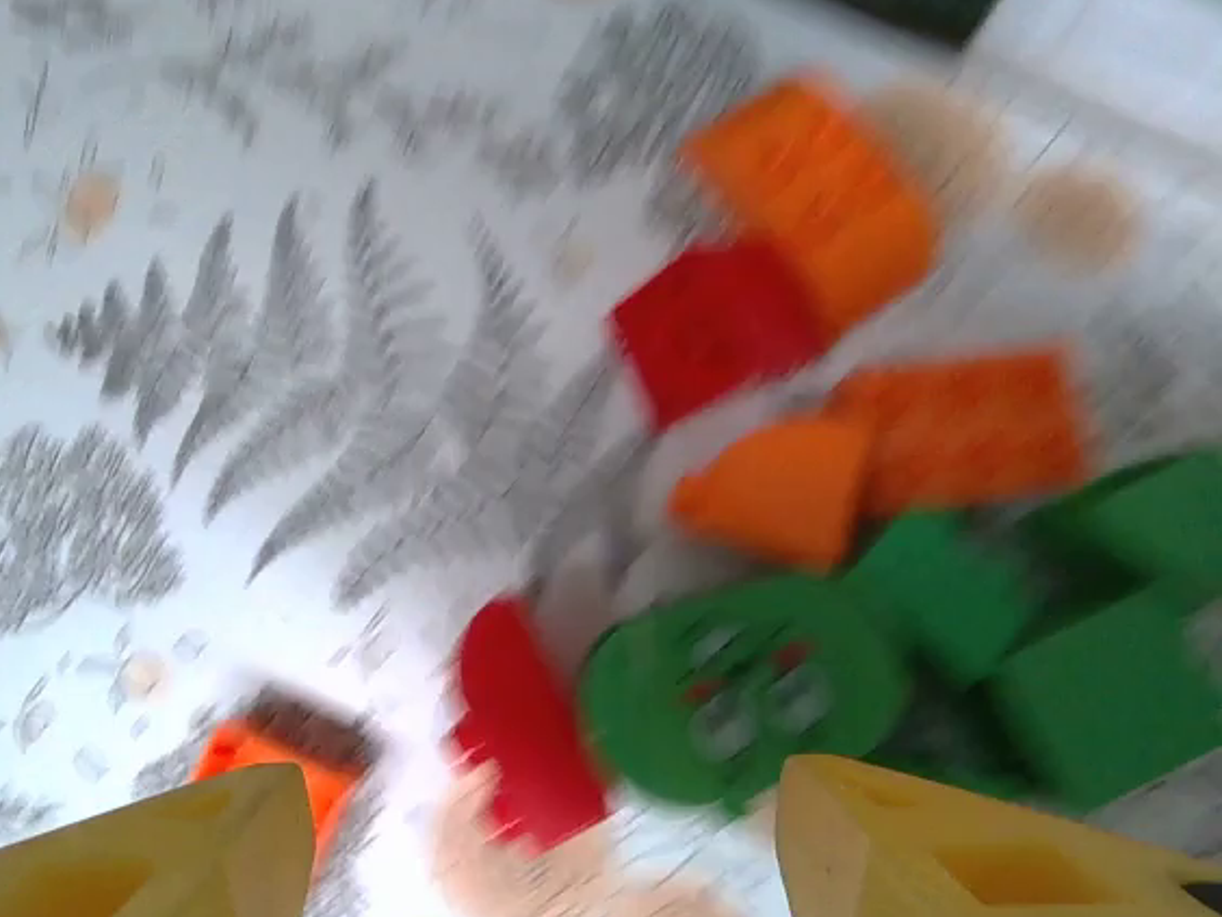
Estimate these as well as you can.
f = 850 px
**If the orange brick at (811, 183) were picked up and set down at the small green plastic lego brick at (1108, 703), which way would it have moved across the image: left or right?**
right

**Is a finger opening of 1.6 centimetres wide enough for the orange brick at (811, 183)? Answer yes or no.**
no

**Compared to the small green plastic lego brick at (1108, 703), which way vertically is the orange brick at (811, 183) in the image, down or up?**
up

